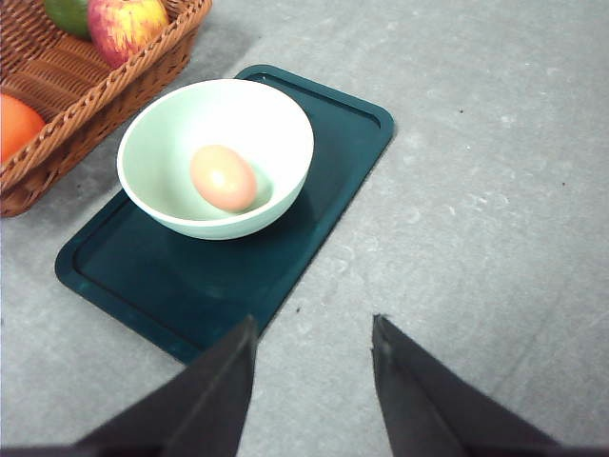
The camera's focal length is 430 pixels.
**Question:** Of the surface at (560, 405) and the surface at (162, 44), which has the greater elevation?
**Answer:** It's the surface at (162, 44).

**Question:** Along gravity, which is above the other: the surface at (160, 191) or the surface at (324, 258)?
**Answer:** It's the surface at (160, 191).

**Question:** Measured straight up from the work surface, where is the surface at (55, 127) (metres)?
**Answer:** It's 0.063 meters up.

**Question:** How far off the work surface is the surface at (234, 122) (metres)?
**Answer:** It's 0.039 meters up.

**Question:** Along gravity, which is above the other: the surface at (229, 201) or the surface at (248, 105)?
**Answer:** It's the surface at (248, 105).

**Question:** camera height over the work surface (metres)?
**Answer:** The camera is at 0.285 meters.

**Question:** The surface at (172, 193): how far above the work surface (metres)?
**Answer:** It's 0.024 meters up.

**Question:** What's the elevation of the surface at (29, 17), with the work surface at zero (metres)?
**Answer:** Its height is 0.043 meters.

